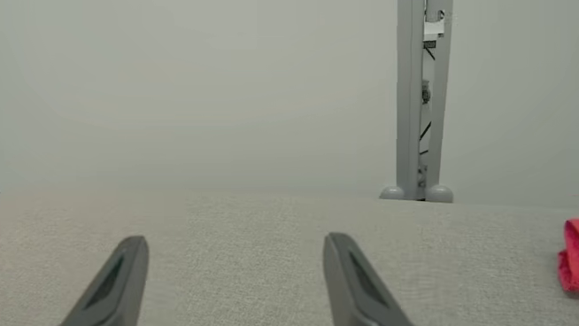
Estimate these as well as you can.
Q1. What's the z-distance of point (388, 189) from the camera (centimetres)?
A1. approximately 74.4 centimetres

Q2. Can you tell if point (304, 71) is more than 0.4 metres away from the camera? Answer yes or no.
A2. yes

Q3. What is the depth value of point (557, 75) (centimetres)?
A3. approximately 62.2 centimetres

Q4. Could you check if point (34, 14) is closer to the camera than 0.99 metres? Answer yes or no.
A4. yes

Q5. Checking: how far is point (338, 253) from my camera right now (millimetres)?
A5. approximately 99 millimetres

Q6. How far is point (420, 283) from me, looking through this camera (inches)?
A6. approximately 12.3 inches

